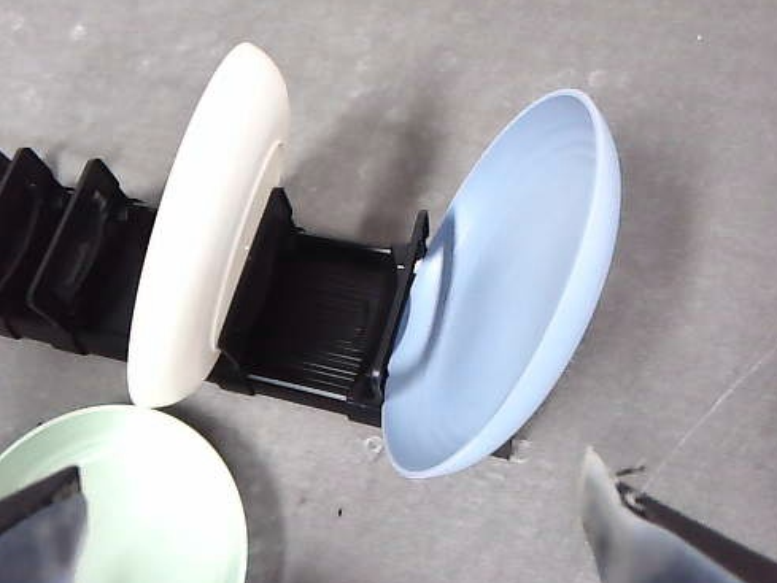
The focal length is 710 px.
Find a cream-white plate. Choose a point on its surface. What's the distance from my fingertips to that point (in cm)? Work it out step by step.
Where the fingertips would meet: at (340, 486), depth ≈ 13.4 cm
Cream-white plate: at (210, 226), depth ≈ 29.9 cm
Ahead = object depth - fingertip depth = 29.9 - 13.4 = 16.5 cm
Right of the fingertips ≈ -5.5 cm
Down from the fingertips ≈ -7.7 cm
Total distance = sqrt(ahead^2 + right^2 + down^2) = sqrt(16.5^2 + (-5.5)^2 + (-7.7)^2) = 19.0 cm
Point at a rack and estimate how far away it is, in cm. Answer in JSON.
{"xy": [13, 232], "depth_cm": 46.3}
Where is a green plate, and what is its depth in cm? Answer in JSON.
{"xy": [162, 559], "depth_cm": 43.1}
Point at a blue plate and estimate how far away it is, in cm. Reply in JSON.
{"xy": [512, 288], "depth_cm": 36.0}
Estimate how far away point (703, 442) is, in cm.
39.6
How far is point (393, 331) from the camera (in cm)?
40.2
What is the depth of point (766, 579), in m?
0.092
